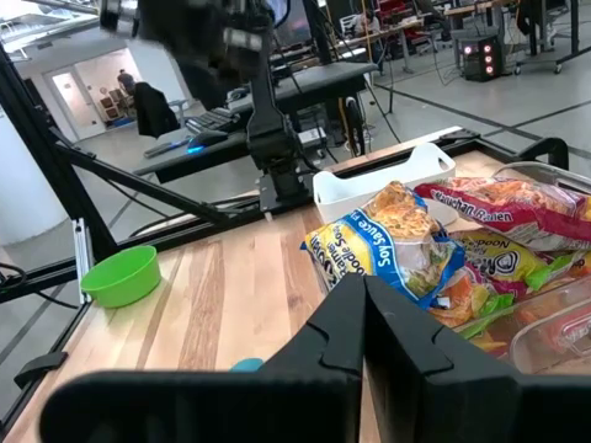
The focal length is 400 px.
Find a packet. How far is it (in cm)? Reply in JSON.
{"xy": [552, 219], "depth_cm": 28.0}
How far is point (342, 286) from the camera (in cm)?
9.4
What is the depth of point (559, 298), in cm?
30.5
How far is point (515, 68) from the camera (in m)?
4.74
